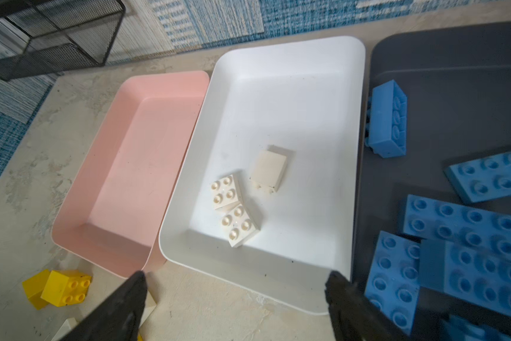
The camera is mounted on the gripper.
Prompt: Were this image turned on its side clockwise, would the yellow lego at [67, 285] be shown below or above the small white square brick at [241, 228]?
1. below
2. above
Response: 2. above

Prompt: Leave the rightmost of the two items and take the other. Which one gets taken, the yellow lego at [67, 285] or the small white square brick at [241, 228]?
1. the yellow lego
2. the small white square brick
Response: 1. the yellow lego

